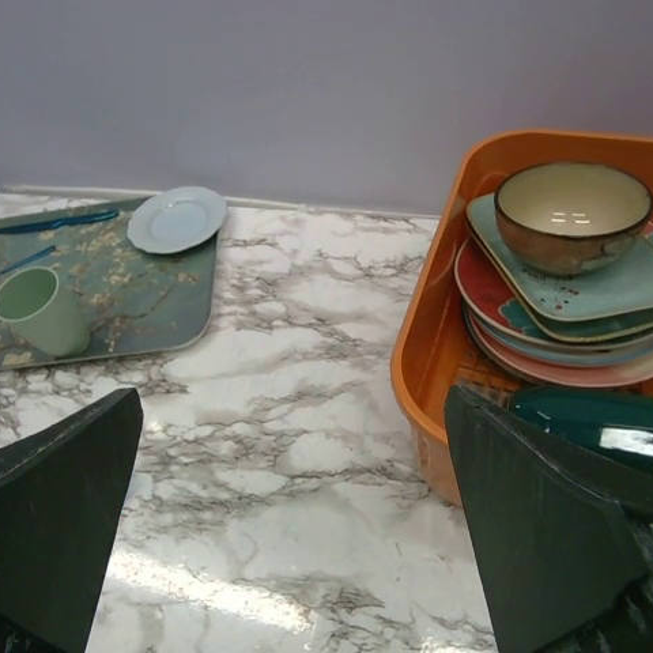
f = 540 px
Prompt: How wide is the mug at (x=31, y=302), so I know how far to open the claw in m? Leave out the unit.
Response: 0.076

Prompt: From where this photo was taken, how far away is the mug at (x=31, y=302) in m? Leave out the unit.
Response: 0.637

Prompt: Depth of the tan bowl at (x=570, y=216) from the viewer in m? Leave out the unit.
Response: 0.503

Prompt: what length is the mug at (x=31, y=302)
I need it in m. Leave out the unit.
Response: 0.118

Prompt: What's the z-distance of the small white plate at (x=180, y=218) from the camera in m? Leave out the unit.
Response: 0.800

